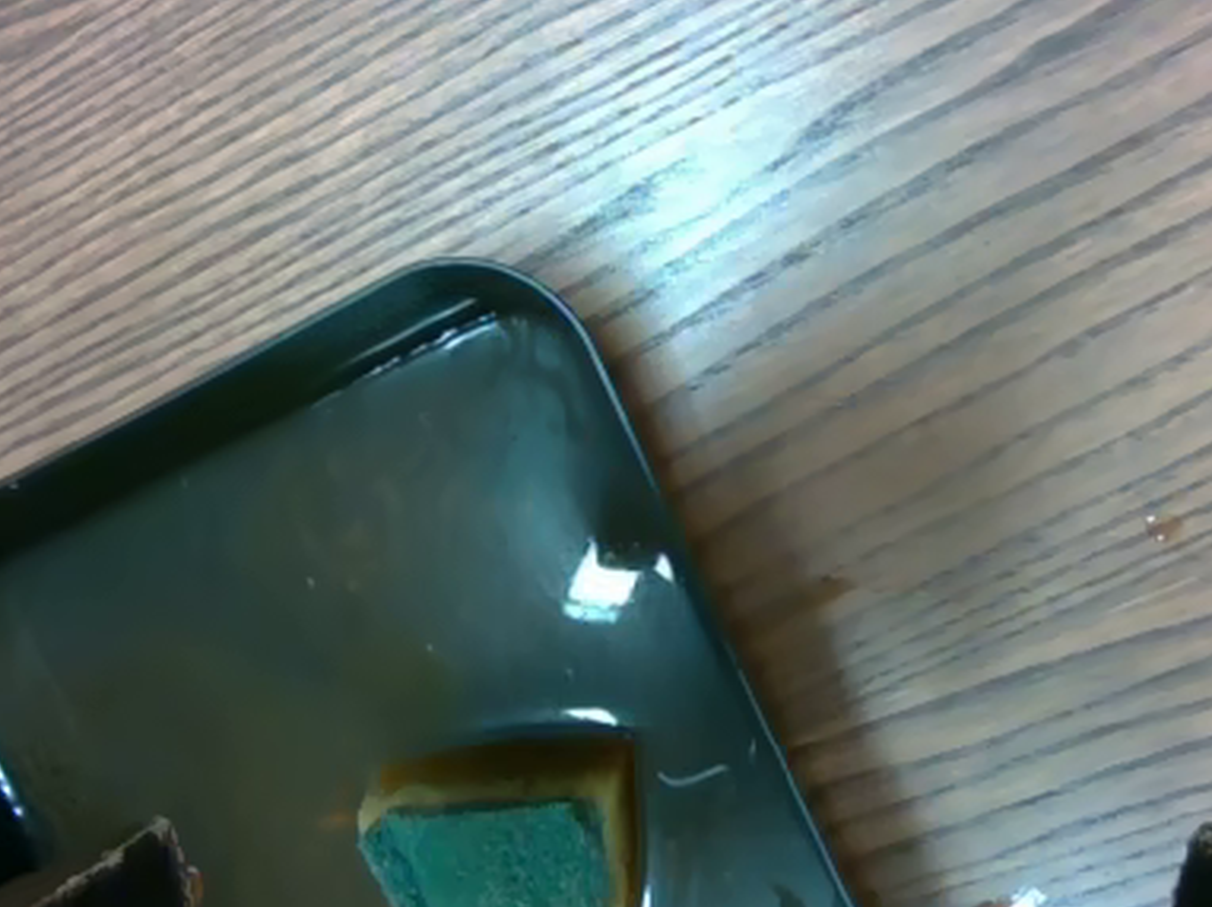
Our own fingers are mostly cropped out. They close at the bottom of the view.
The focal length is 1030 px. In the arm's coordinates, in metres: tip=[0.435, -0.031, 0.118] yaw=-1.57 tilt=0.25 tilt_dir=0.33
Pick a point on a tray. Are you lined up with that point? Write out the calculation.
Tray: pixel (337, 572)
Where the gripper would land: (727, 558)
Gap right in the picture: about -0.083 m
Gap up in the picture: about -0.005 m
Picture right, in the arm's axes = (cos(yaw), sin(yaw)) = (cos(-1.57), sin(-1.57)) = (0.001, -1.000)
Picture up, in the arm's axes = (-sin(yaw), cos(yaw)) = (1.000, 0.001)
Move = gap right * picture right + gap up * picture up = -0.083 * (0.001, -1.000) + (-0.005) * (1.000, 0.001) = (-0.005, 0.083) m
New position = tip + move = (0.435, -0.031) + (-0.005, 0.083) = (0.430, 0.052) m
Length of the move = sqrt((-0.005)^2 + 0.083^2) = 0.083 m
Lined up (within 0.02 m)? 0.083 >= 0.02, so no
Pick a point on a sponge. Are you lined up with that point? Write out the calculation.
Sponge: pixel (499, 822)
Where the gripper would land: (727, 558)
Gap right in the picture: about -0.041 m
Gap up in the picture: about -0.045 m
Picture right, in the arm's axes = (cos(yaw), sin(yaw)) = (cos(-1.57), sin(-1.57)) = (0.001, -1.000)
Picture up, in the arm's axes = (-sin(yaw), cos(yaw)) = (1.000, 0.001)
Move = gap right * picture right + gap up * picture up = -0.041 * (0.001, -1.000) + (-0.045) * (1.000, 0.001) = (-0.045, 0.041) m
New position = tip + move = (0.435, -0.031) + (-0.045, 0.041) = (0.390, 0.010) m
Length of the move = sqrt((-0.045)^2 + 0.041^2) = 0.061 m
Lined up (within 0.02 m)? 0.061 >= 0.02, so no
